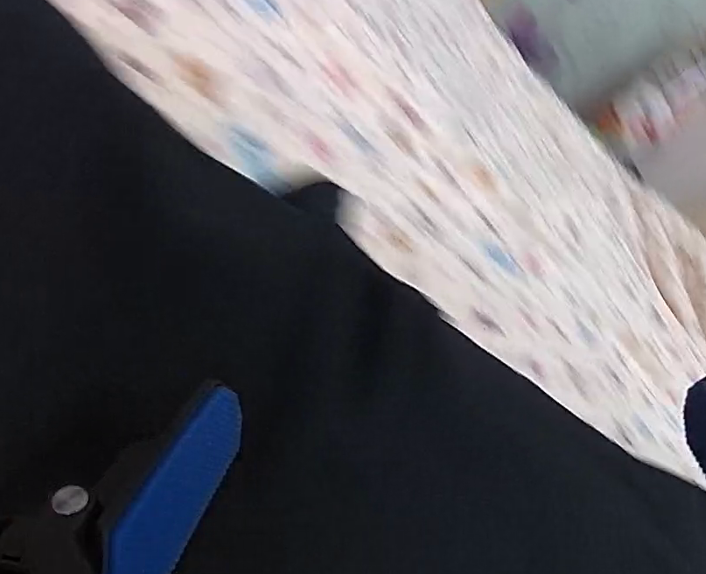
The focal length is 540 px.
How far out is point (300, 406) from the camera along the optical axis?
21.5 cm

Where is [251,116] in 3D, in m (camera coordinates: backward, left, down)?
(-0.326, 0.067, -0.105)

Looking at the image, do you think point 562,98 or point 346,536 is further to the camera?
point 562,98

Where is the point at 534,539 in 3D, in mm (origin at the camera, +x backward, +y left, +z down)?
(-268, -94, 145)

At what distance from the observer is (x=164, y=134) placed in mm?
227

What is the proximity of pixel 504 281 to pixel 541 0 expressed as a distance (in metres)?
1.899

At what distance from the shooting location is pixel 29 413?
0.137 metres

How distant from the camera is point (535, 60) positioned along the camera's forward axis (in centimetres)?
202.9

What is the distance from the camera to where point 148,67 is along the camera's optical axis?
0.273 m

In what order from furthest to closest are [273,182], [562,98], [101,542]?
1. [562,98]
2. [273,182]
3. [101,542]

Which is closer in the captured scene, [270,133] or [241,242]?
[241,242]

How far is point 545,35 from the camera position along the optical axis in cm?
194.7

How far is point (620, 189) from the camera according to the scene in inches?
43.45

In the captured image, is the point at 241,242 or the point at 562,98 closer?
the point at 241,242

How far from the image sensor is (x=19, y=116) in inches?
6.85

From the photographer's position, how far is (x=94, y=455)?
146mm

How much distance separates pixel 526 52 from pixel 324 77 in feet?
6.305

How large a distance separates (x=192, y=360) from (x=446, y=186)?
0.350 m

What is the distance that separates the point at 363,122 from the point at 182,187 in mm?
247

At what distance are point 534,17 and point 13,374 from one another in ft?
7.369

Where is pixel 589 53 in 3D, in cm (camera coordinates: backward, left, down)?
(-197.7, -97.8, -99.4)

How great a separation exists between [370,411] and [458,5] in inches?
41.15

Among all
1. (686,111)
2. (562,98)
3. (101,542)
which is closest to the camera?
(101,542)
